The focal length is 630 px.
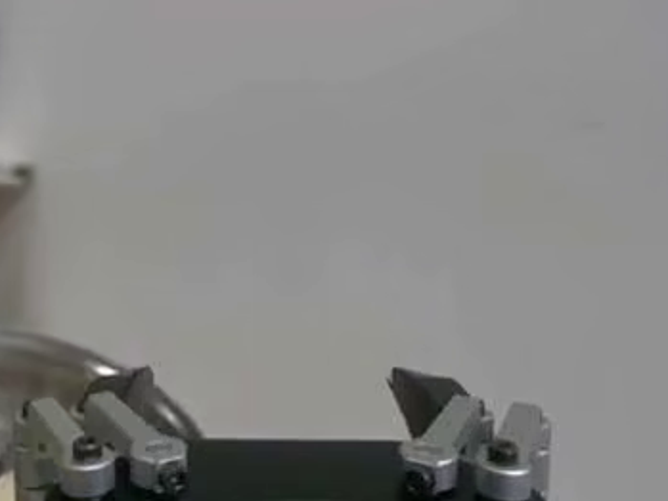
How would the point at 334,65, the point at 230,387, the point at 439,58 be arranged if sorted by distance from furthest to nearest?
the point at 230,387 > the point at 334,65 > the point at 439,58

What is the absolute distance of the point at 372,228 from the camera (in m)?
0.519

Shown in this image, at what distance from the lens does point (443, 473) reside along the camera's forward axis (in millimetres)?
155

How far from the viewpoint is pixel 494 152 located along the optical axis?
456 millimetres

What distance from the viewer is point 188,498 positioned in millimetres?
142

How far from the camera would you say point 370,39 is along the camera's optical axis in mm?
523

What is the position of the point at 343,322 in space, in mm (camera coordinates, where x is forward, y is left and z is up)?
(538, -6, -60)

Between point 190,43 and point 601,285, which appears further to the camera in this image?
point 190,43

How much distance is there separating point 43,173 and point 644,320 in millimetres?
819

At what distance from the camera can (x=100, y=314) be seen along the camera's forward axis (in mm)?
789

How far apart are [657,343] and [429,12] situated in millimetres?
278

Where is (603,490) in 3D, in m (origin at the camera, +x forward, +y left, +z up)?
(0.413, -0.162, -0.146)

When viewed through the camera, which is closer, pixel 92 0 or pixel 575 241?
pixel 575 241

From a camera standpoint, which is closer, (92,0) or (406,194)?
(406,194)

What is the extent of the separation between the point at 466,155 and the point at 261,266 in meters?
0.227

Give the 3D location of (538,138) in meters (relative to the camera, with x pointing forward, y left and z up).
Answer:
(0.438, -0.134, 0.075)

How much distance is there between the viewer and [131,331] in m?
0.743

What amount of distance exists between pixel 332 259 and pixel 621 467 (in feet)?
0.832

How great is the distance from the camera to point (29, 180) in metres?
0.932

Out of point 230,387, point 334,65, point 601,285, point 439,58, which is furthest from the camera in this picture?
point 230,387

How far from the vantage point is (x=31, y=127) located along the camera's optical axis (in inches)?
36.67

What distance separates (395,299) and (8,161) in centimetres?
74.3

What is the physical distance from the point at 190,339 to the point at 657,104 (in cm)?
47.8
